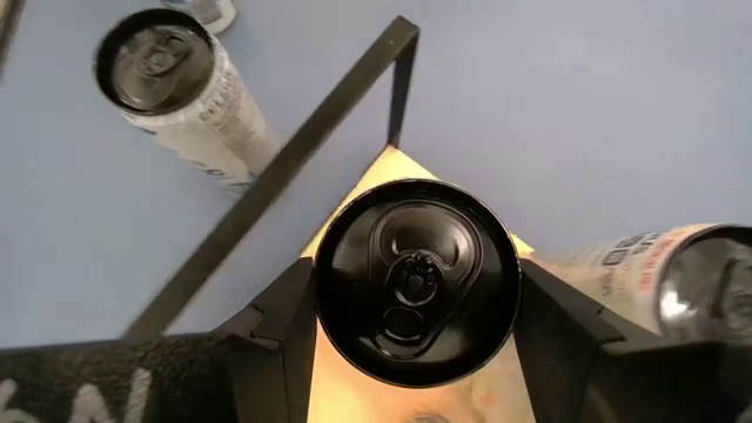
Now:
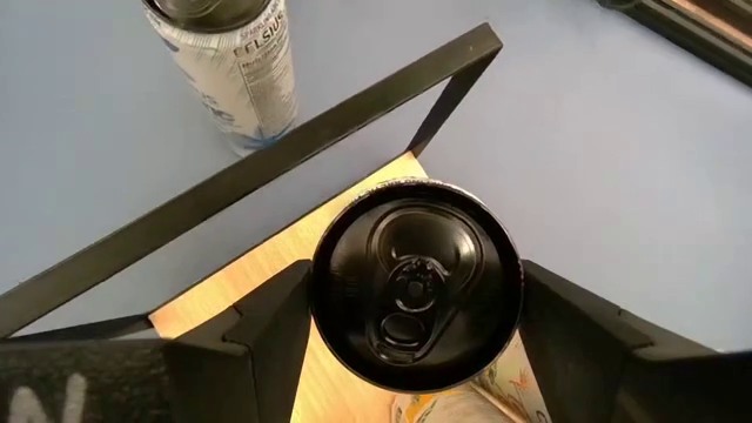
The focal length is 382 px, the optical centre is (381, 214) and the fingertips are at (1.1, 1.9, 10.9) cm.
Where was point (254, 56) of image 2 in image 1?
[219, 115]
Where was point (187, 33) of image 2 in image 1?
[158, 117]
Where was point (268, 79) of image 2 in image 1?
[240, 128]
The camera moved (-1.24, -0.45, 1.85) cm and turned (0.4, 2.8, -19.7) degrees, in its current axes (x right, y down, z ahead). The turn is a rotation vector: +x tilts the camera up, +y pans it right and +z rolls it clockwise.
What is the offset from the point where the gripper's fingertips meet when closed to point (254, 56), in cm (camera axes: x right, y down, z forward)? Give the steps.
Same point in image 1: (219, 115)
Lens distortion: small, but the parallax is too slight for a reliable depth
Estimated depth ≈ 16.7 cm
Right of the camera = (x - centre x) · depth / focal length = (254 - 381) · 16.7 / 382 = -5.6 cm
Down from the camera = (y - centre y) · depth / focal length = (56 - 214) · 16.7 / 382 = -6.9 cm
From the fingertips = (right, down, depth) - fingertips = (-5.6, -6.9, 16.7) - (1.1, 1.9, 10.9) = (-6.7, -8.8, 5.8) cm
Is that point where the fingertips would close? no
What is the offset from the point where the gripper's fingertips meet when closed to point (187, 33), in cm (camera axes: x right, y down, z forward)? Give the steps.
Same point in image 1: (158, 117)
Lens distortion: small
Without the rotation = (158, 117) rotated by (-0.4, -2.8, 19.7) degrees = (180, 43)
Parallax in y = 43 - 33 = 10 px
Pixels from centre = 43 - 214 = -171 px
Depth = (focal length · move down - pixels from centre · move ahead) / parallax = (382 · (-0.45) - (-171) · 1.85) / 10 = (-171.9 - (-316.35)) / 10 = 144.45 / 10 = 14.4 cm
Right of the camera = (x - centre x) · depth / focal length = (187 - 381) · 14.4 / 382 = -7.3 cm
Down from the camera = (y - centre y) · depth / focal length = (33 - 214) · 14.4 / 382 = -6.8 cm
From the fingertips = (right, down, depth) - fingertips = (-7.3, -6.8, 14.4) - (1.1, 1.9, 10.9) = (-8.4, -8.7, 3.5) cm
Is that point where the fingertips would close? no
